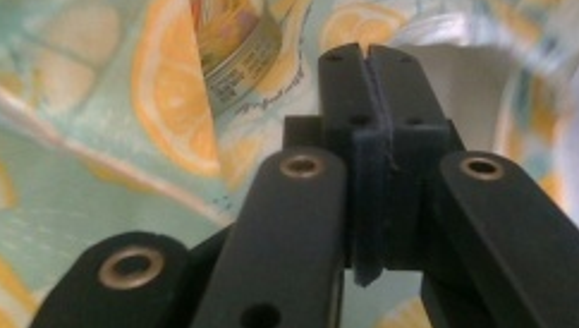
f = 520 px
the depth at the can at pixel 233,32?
24.4 cm
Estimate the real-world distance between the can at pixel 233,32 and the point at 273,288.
20.1 cm
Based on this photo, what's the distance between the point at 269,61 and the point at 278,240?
17.9 cm
